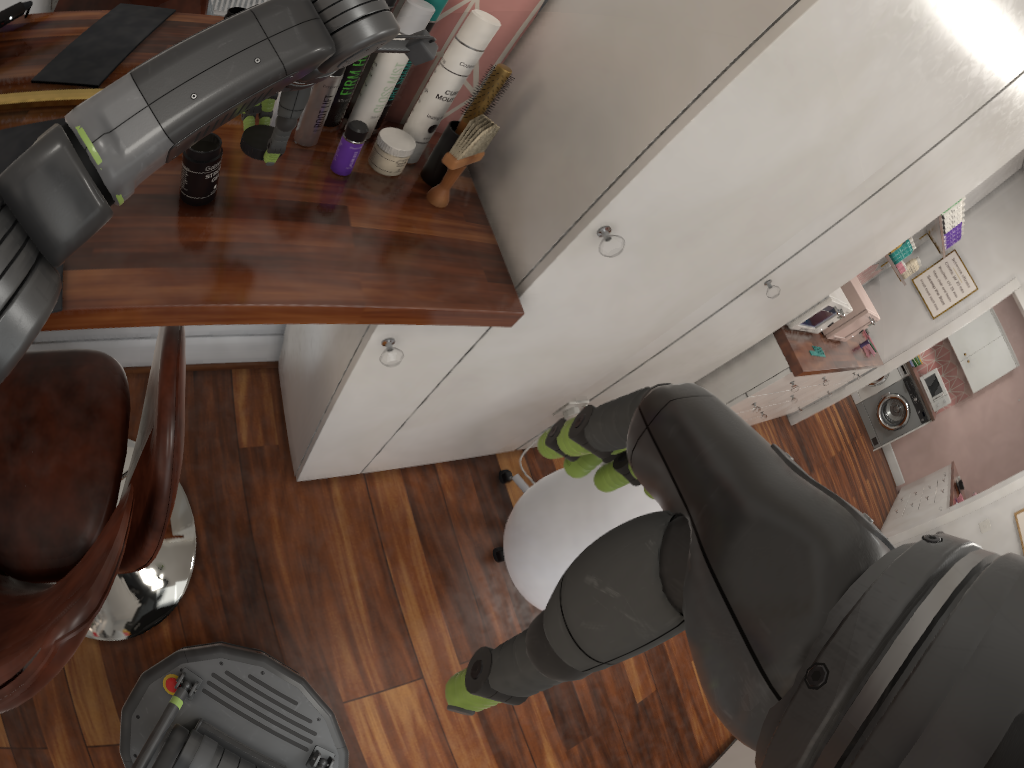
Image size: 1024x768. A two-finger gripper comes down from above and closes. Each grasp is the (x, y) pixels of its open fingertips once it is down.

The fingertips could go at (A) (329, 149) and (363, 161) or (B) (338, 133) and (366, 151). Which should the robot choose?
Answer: B

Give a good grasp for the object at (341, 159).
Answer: [[335, 136], [368, 148]]

